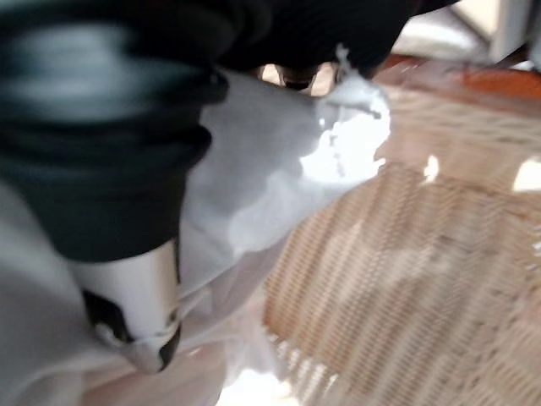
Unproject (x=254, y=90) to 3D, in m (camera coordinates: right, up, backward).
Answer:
(-0.001, 0.043, -0.091)

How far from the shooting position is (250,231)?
97mm

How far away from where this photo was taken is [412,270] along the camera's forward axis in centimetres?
21.5

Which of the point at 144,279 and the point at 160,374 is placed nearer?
the point at 144,279

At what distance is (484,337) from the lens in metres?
0.196

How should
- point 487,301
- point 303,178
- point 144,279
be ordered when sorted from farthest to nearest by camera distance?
point 487,301, point 303,178, point 144,279

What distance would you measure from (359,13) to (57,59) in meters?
0.073

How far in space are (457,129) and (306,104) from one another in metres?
0.153

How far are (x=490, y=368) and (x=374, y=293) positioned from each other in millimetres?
91

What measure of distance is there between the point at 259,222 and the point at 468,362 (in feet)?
0.711

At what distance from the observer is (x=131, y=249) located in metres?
0.063

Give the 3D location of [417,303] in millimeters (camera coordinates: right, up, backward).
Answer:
(127, -70, -213)

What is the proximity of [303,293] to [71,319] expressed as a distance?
0.673 ft

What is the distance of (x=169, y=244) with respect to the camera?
0.070 m

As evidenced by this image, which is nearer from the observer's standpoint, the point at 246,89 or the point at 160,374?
the point at 246,89

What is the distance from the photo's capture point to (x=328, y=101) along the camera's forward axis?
9.0cm

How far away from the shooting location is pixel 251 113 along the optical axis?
92 mm

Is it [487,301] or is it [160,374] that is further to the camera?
[487,301]

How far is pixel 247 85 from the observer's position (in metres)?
0.091

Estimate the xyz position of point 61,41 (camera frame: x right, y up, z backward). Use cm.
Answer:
(-3.0, 2.7, -4.0)

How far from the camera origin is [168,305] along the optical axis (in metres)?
0.078

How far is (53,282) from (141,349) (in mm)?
31

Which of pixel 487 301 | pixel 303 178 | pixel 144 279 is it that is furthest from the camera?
pixel 487 301
